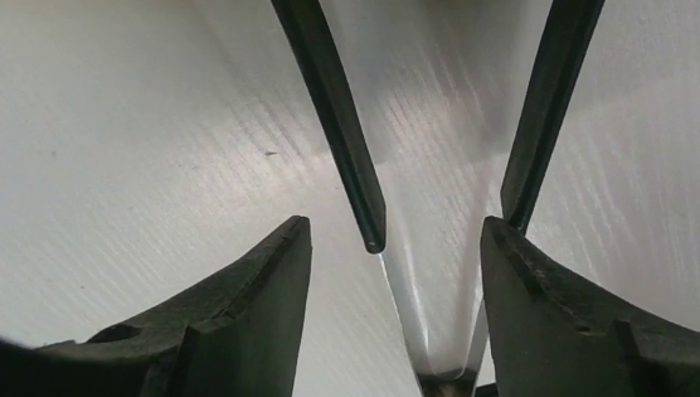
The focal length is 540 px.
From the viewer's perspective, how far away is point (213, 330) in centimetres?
7.8

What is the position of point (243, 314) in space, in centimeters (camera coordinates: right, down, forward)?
(-1.7, 1.8, 9.0)

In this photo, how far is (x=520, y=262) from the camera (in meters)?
0.109

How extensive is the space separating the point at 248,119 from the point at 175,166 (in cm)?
3.0

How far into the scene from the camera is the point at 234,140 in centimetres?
16.5

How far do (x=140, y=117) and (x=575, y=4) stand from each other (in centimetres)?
12.3

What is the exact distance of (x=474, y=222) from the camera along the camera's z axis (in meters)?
0.178

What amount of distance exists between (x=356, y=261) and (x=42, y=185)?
10.4 cm

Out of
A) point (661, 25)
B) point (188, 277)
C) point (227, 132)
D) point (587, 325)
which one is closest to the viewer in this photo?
point (587, 325)

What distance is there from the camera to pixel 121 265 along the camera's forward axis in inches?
7.94

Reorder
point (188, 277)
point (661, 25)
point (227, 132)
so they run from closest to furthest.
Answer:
point (661, 25) → point (227, 132) → point (188, 277)

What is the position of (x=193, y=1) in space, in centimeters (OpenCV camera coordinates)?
(-4.0, -5.0, 14.0)

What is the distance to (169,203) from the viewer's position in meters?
0.182

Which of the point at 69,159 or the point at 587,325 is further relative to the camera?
the point at 69,159

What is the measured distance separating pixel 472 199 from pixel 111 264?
12.9 cm

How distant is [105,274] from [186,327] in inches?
5.64

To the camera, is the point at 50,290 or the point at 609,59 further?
the point at 50,290

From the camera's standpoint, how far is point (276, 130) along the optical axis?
0.162 m

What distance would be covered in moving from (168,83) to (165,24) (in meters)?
0.017

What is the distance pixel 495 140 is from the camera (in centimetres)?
15.8

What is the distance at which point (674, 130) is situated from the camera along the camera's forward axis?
151mm

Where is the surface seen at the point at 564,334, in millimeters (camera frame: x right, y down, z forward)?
(32, 20, 80)

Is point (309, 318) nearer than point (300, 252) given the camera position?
No
